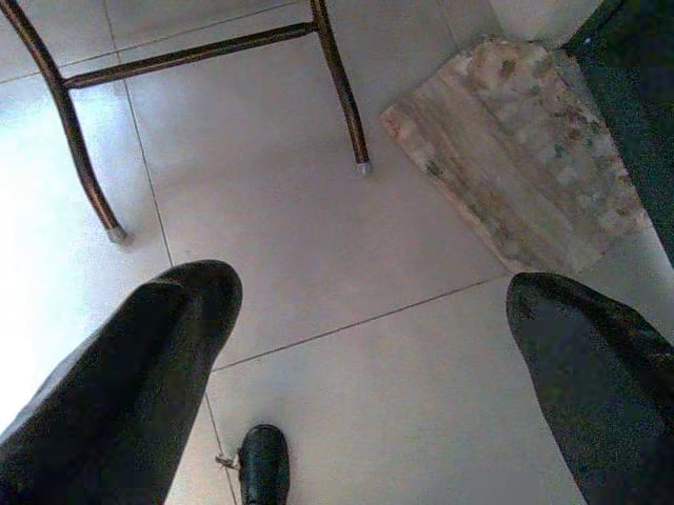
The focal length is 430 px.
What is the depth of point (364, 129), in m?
0.689
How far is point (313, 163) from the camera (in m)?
0.669
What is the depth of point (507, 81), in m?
0.694
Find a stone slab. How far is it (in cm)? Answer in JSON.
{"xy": [517, 180], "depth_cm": 67.6}
